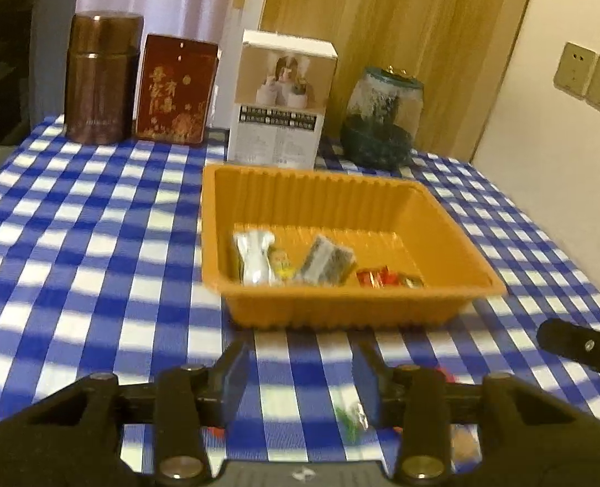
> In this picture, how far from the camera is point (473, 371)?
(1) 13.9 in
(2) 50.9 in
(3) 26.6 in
1
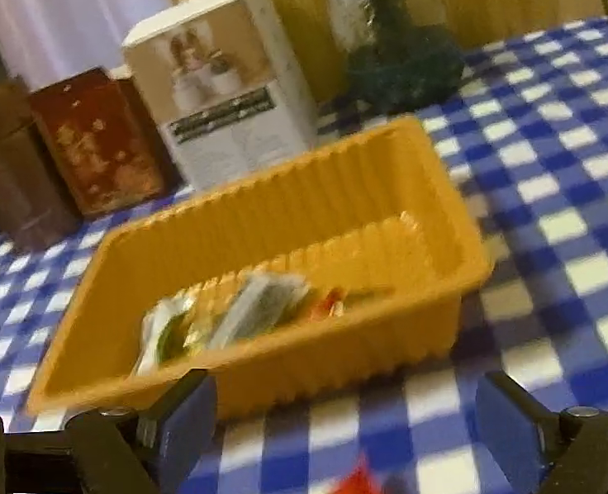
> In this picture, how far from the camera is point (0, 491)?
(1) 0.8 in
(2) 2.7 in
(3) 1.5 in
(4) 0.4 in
2
